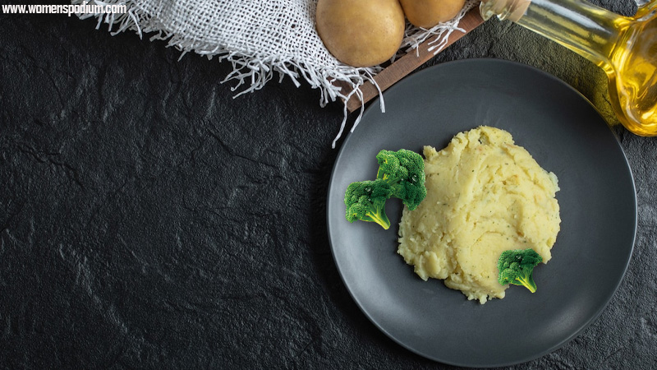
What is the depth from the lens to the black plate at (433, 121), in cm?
99.8
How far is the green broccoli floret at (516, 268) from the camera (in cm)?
98.0
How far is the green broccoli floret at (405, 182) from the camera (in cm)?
98.5
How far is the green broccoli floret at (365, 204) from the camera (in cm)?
98.9
